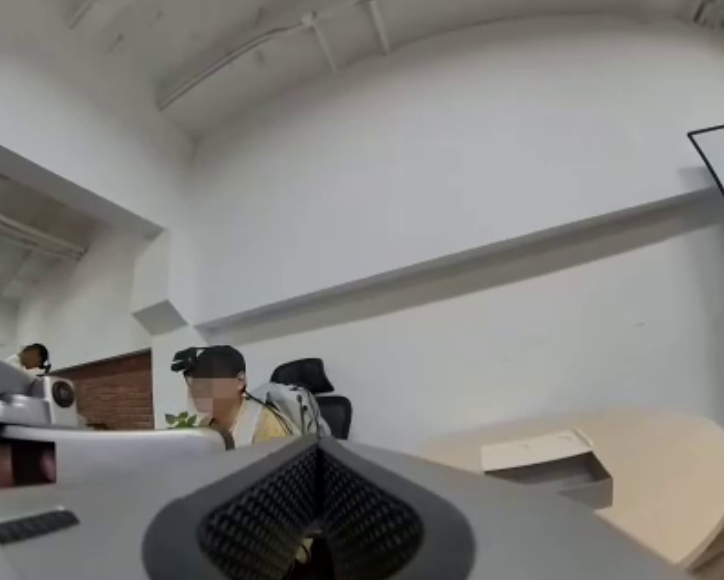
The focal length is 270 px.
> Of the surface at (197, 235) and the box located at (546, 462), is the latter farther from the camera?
No.
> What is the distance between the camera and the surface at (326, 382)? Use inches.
46.5 inches.
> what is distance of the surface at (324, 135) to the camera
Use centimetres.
144.7 centimetres.
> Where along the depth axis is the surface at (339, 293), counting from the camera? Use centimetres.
130.4 centimetres.
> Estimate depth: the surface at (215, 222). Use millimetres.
1526 millimetres.
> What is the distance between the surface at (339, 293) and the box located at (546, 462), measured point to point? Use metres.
1.029 metres.
